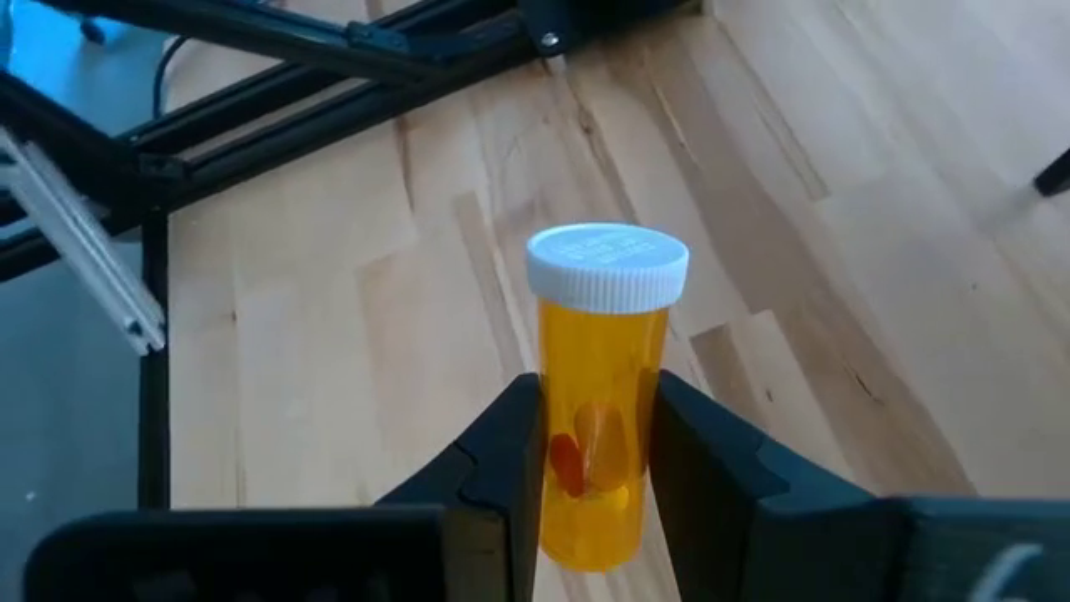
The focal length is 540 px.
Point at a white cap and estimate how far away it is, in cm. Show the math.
Location: (606, 270)
Opposite edges: (527, 268), (687, 268)
Size in the image = 687 - 527 = 160 px
Actual size ~ 2.6 cm
Distance from the camera = focal length * actual size / size in the image = 540 * 2.6 / 160 = 8.8 cm
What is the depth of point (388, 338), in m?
0.32
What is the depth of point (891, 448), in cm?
24.6
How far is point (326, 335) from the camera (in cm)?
33.4
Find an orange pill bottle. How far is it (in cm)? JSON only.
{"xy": [601, 402], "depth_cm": 9.0}
